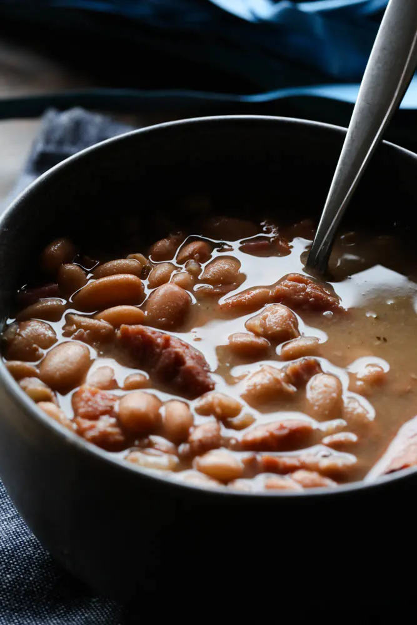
the surface at column 266, row 342 distance from viewpoint: 14 inches.
farther item, the chunk of meat at column 168, row 359 vs the surface at column 272, row 137: The surface at column 272, row 137.
the chunk of meat at column 168, row 359 / the surface at column 266, row 342 distance: 1 inch.
depth at the surface at column 40, row 290: 15 inches.
the surface at column 186, row 309 camera distance: 14 inches.
